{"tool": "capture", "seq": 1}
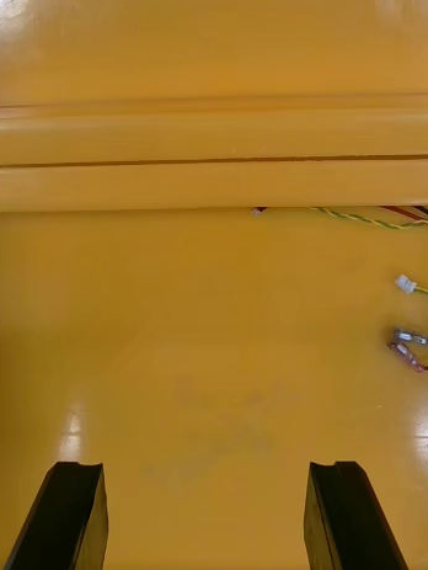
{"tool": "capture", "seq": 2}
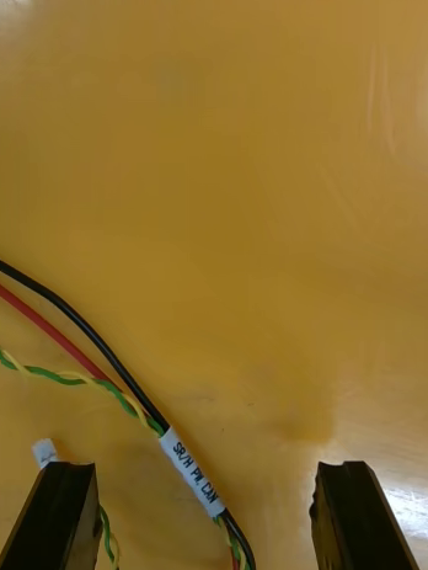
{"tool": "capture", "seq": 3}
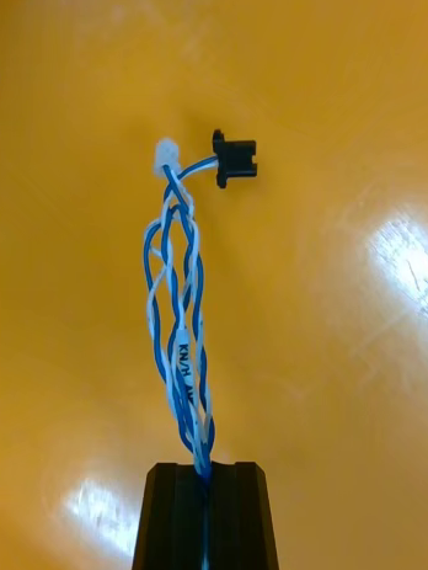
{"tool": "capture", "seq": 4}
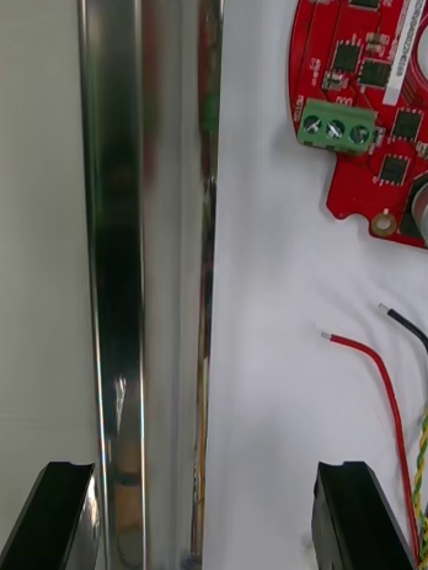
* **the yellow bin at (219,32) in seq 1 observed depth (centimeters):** 20
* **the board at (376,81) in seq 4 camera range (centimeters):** 10
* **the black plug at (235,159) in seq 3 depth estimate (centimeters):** 12
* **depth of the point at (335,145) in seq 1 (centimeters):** 15
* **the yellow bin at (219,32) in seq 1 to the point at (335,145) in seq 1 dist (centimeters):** 9
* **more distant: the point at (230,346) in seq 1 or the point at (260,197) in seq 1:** point at (230,346) in seq 1
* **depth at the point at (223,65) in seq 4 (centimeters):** 11
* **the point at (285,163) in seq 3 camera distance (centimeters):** 13
